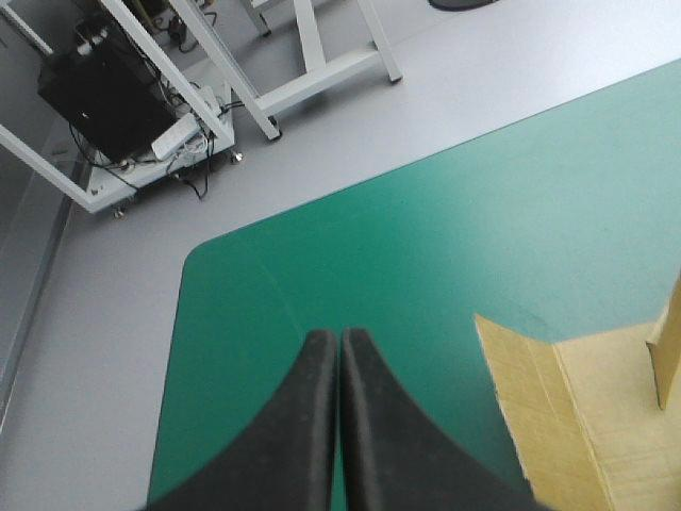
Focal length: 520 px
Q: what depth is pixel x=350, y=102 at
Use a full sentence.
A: Pixel x=350, y=102 appears at a camera distance of 2.280 m.
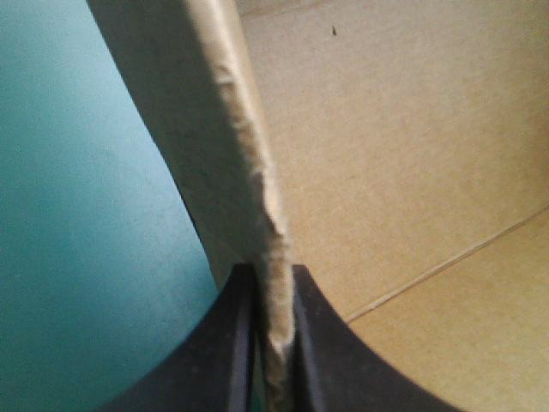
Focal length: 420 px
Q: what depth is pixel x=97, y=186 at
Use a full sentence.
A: Pixel x=97, y=186 appears at a camera distance of 0.393 m.
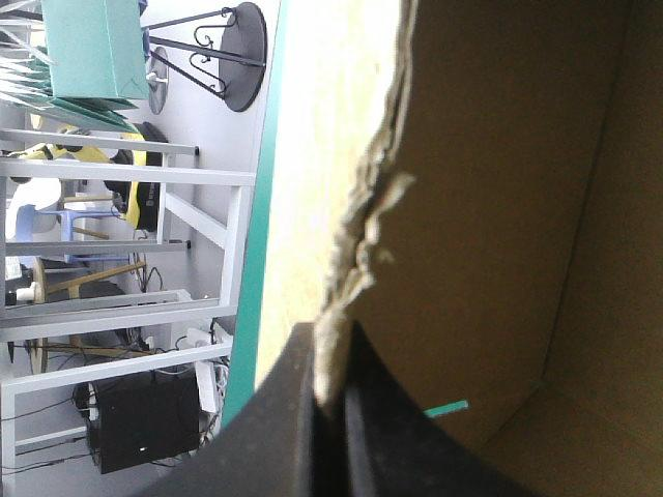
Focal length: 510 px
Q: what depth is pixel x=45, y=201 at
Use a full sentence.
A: Pixel x=45, y=201 appears at a camera distance of 3.868 m.
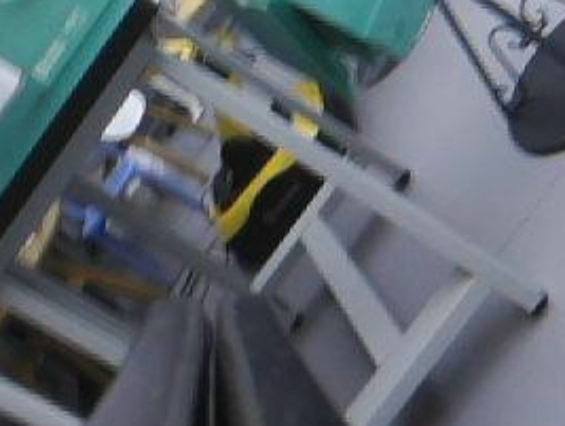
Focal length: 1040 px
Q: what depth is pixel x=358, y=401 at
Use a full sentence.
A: Pixel x=358, y=401 appears at a camera distance of 2.482 m.
